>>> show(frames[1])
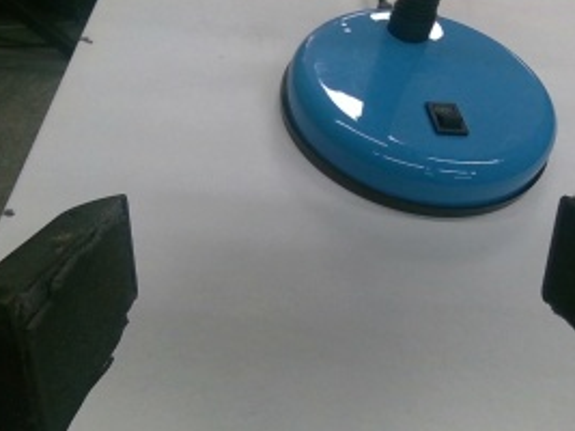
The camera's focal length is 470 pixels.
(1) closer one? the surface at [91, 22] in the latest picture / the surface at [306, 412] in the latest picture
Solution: The surface at [306, 412] in the latest picture is closer.
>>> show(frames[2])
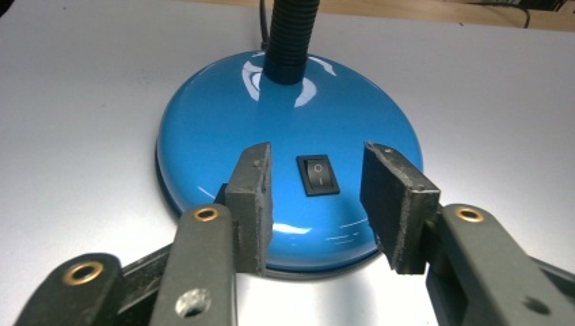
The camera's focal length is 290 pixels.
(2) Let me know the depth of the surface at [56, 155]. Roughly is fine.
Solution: Around 0.15 meters.
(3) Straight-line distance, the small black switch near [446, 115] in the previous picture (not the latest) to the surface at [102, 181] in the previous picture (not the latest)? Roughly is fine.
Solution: Approximately 0.16 meters.
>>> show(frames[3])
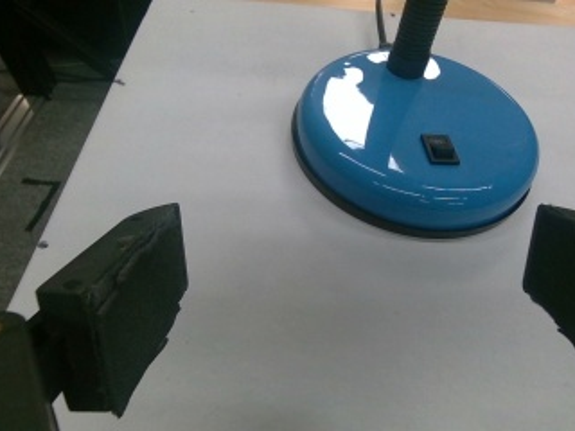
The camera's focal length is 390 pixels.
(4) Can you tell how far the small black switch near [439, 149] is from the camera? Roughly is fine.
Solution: 0.19 meters from the camera.
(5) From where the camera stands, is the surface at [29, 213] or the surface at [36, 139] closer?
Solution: That's the surface at [29, 213].
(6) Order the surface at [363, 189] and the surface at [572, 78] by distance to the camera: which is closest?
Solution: The surface at [363, 189], I think.
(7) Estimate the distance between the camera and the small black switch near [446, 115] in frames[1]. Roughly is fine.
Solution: It's about 0.22 meters away.
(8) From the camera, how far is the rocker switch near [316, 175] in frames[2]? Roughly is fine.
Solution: Roughly 0.13 meters from the viewpoint.
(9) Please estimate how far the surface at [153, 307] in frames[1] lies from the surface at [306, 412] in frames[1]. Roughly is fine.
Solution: It comes to 0.07 meters.
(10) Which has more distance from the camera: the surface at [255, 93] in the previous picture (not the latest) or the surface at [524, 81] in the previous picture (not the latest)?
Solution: That's the surface at [524, 81] in the previous picture (not the latest).
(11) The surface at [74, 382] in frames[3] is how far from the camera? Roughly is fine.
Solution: Somewhere near 0.07 meters.
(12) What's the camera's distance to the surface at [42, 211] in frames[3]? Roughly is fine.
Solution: About 1.06 meters.
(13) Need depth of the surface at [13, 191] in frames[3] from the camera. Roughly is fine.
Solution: Roughly 1.09 meters.
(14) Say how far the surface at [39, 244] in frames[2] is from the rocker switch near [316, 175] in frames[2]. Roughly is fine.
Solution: Estimated: 0.12 meters.
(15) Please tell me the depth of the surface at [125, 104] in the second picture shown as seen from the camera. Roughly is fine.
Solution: That's 0.17 meters.
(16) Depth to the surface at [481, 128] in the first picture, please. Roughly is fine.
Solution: Maybe 0.22 meters.
